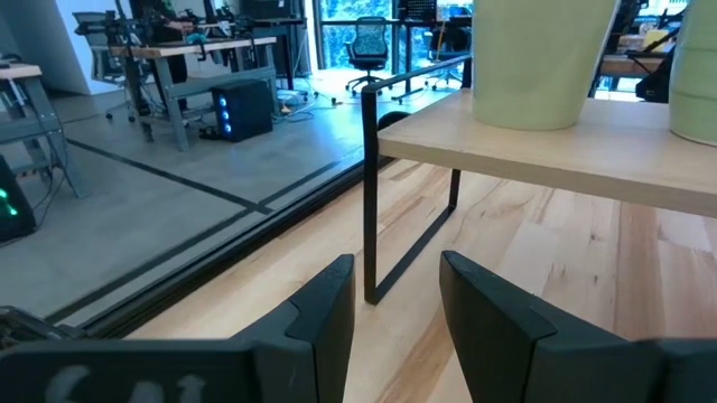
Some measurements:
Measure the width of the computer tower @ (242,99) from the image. 1.7 ft
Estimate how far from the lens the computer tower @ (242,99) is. 10.4 ft
